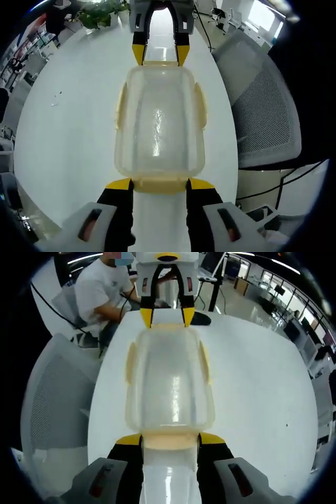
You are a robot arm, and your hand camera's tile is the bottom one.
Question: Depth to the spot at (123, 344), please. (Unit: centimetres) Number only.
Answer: 31.0

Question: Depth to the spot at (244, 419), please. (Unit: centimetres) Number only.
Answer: 21.4

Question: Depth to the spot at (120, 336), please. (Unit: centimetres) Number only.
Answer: 32.7

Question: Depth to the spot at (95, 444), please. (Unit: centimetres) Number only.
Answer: 18.8

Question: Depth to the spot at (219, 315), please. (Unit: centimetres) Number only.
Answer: 39.5

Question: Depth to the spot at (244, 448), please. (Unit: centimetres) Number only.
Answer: 18.2

